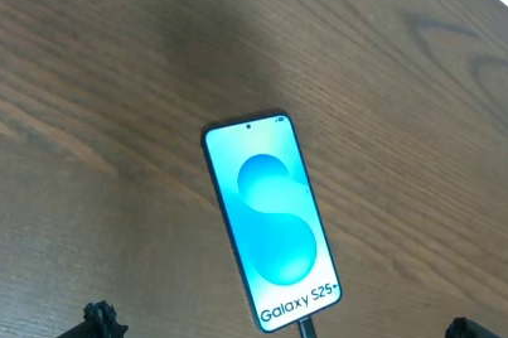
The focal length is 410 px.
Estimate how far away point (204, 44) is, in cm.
31.4
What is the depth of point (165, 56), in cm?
29.9
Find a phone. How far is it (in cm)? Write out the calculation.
Pixel: (256, 164)
Edges: (242, 118), (302, 317)
Span in the image = sqrt((302 - 242)^2 + (317 - 118)^2) = 208 px
True span: about 15.8 cm
Distance = focal length * true span / span in the image = 410 * 15.8 / 208 = 31.1 cm
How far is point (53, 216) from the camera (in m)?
0.257
